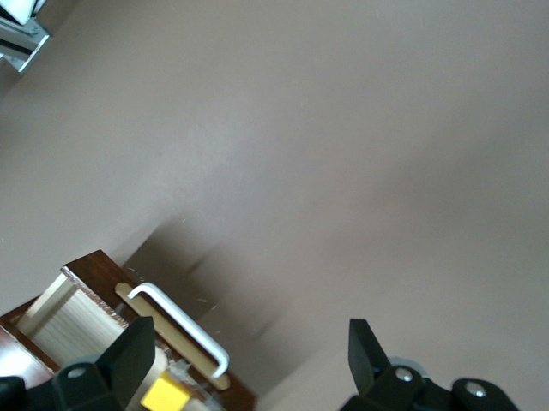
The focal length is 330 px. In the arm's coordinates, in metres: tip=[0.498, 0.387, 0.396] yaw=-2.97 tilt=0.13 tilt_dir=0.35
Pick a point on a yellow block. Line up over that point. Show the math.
Yellow block: pixel (166, 396)
Going straight down, the gripper lands at: (297, 209)
Offset right in the image ~ -0.169 m
Offset up in the image ~ -0.233 m
Image right, in the arm's axes = (cos(yaw), sin(yaw)) = (cos(-2.97), sin(-2.97)) = (-0.985, -0.171)
Image up, in the arm's axes = (-sin(yaw), cos(yaw)) = (0.171, -0.985)
Move = offset right * image right + offset up * image up = -0.169 * (-0.985, -0.171) + (-0.233) * (0.171, -0.985) = (0.127, 0.258) m
Target = tip + move = (0.498, 0.387) + (0.127, 0.258) = (0.625, 0.645) m
Length of the move = sqrt(0.127**2 + 0.258**2) = 0.288 m
Lined up already (within 0.02 m)? 0.288 >= 0.02, so no
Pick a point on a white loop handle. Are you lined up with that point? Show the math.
White loop handle: pixel (149, 288)
Going straight down, the gripper lands at: (297, 209)
Offset right in the image ~ -0.191 m
Offset up in the image ~ -0.087 m
Image right, in the arm's axes = (cos(yaw), sin(yaw)) = (cos(-2.97), sin(-2.97)) = (-0.985, -0.171)
Image up, in the arm's axes = (-sin(yaw), cos(yaw)) = (0.171, -0.985)
Move = offset right * image right + offset up * image up = -0.191 * (-0.985, -0.171) + (-0.087) * (0.171, -0.985) = (0.173, 0.118) m
Target = tip + move = (0.498, 0.387) + (0.173, 0.118) = (0.671, 0.505) m
Length of the move = sqrt(0.173**2 + 0.118**2) = 0.209 m
Lined up (within 0.02 m)? 0.209 >= 0.02, so no
